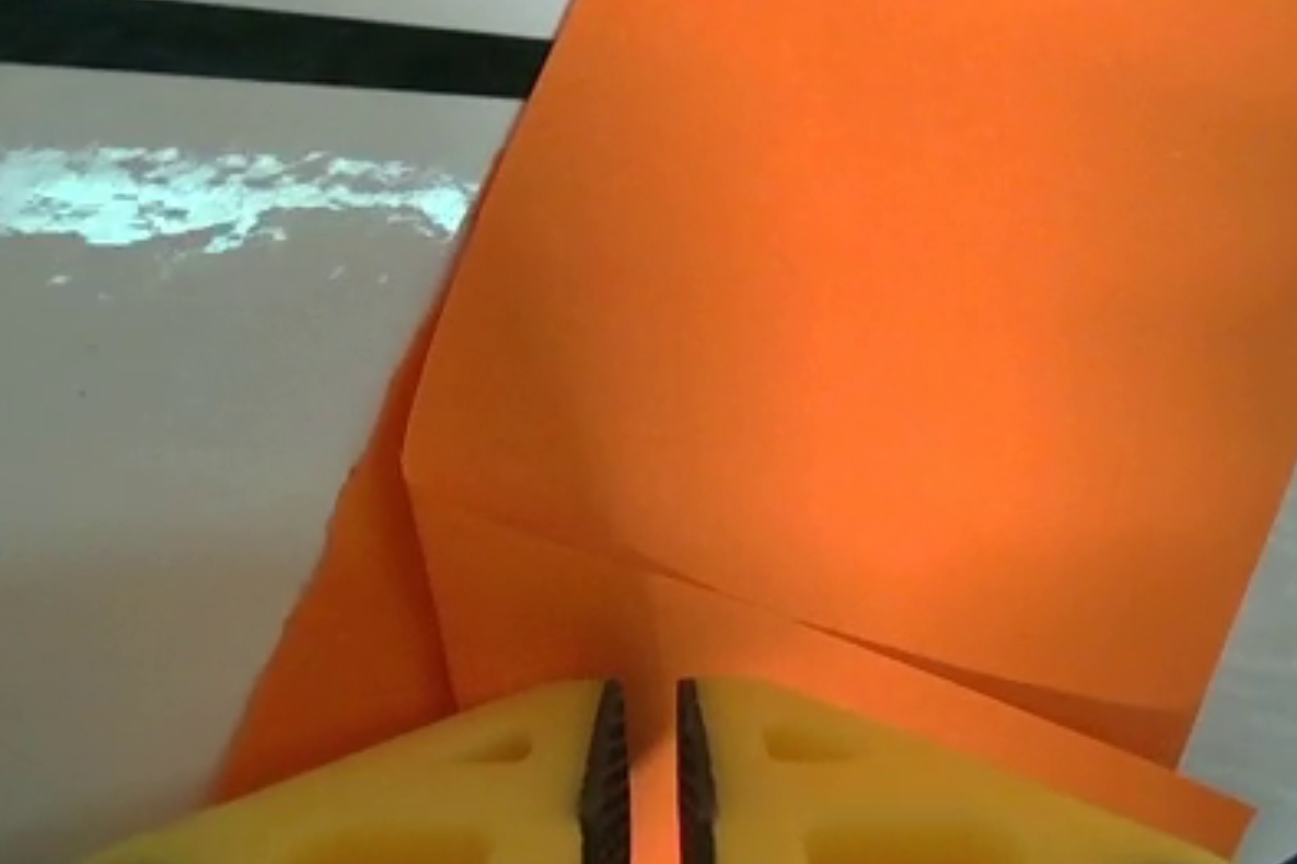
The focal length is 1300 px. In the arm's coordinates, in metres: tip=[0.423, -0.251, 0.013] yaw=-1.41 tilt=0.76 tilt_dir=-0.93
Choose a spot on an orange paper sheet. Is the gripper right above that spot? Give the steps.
Orange paper sheet: pixel (888, 333)
Where the gripper would land: (621, 716)
Gap right in the picture ≈ 0.028 m
Gap up in the picture ≈ 0.026 m
Picture right, in the arm's axes = (cos(yaw), sin(yaw)) = (cos(-1.41), sin(-1.41)) = (0.160, -0.987)
Picture up, in the arm's axes = (-sin(yaw), cos(yaw)) = (0.987, 0.160)
Move = gap right · picture right + gap up · picture up = 0.028 · (0.160, -0.987) + 0.026 · (0.987, 0.160) = (0.030, -0.023) m
Target = tip + move = (0.423, -0.251) + (0.030, -0.023) = (0.453, -0.274) m
Distance to move = √(0.030² + (-0.023)²) = 0.038 m
Lined up (within 0.02 m)? 0.038 ≥ 0.02, so no
